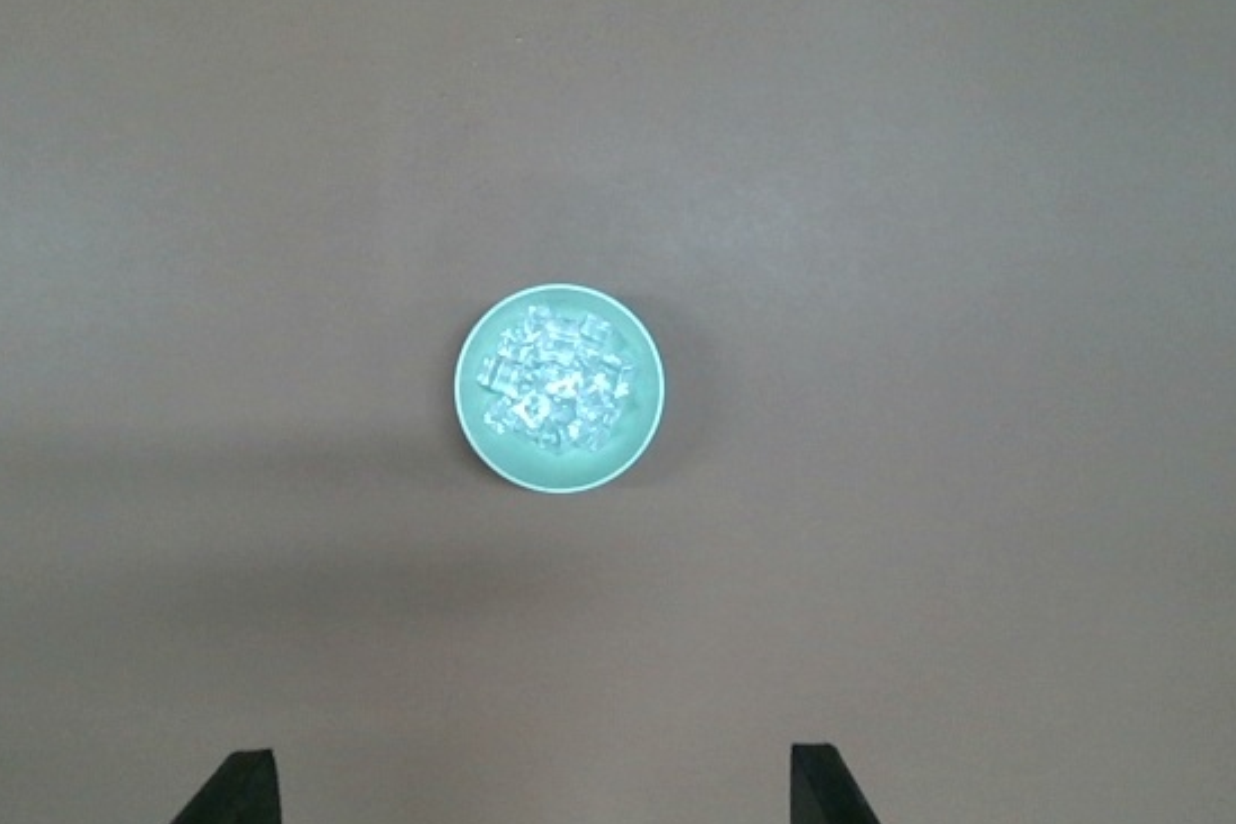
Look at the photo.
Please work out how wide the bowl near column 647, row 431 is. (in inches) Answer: about 5.4 inches
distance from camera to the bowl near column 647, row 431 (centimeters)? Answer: about 57.5 centimeters
